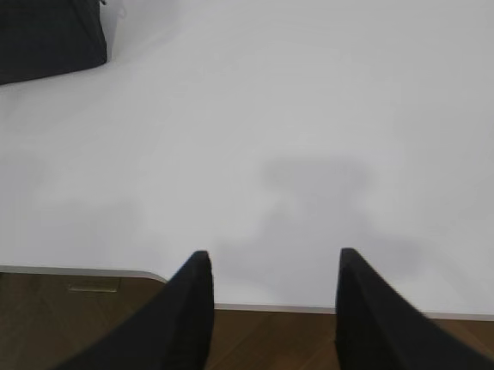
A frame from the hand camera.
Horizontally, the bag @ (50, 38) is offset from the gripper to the left.
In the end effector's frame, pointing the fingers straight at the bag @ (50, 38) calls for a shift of 8.8 in left and 1.4 in up.
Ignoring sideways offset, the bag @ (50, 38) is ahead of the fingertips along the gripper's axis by 14.7 in.
